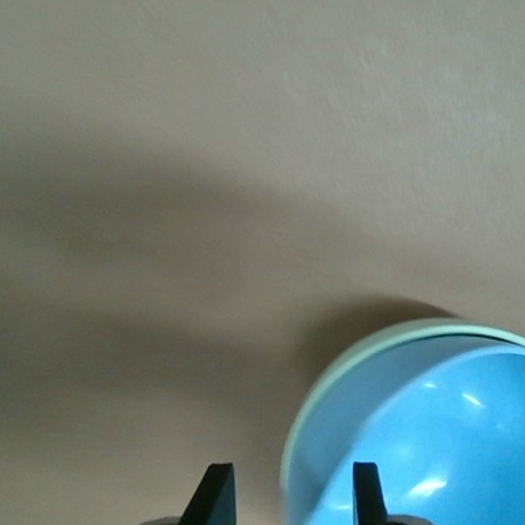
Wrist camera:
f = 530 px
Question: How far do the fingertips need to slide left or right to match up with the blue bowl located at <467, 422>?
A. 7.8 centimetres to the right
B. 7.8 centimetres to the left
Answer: A

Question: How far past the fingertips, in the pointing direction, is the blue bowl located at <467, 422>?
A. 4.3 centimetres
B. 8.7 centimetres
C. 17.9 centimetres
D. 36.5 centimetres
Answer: B

